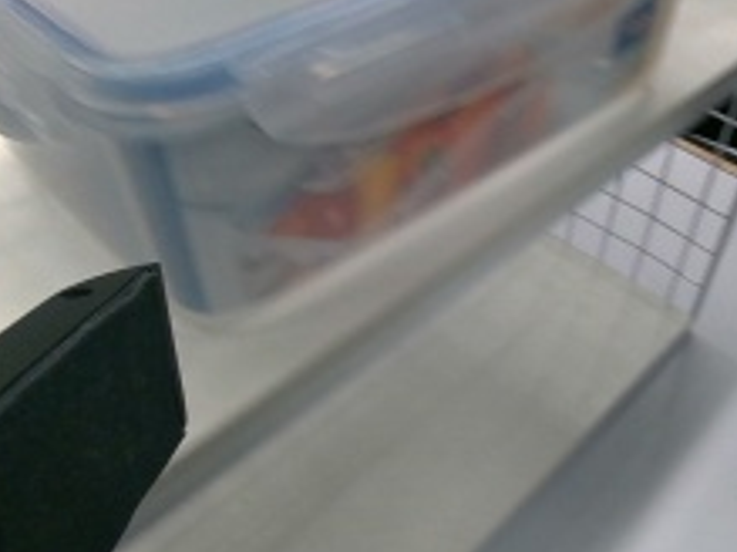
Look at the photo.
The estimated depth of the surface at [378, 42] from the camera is 14.1 cm.
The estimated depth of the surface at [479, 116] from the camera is 18.5 cm.
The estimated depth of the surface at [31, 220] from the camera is 20.9 cm.
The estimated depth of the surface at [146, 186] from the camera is 14.1 cm.
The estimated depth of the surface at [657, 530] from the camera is 33.8 cm.
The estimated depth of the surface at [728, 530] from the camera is 33.5 cm.
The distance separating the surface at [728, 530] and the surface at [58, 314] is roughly 35.1 cm.
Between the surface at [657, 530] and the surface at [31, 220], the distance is 29.9 cm.
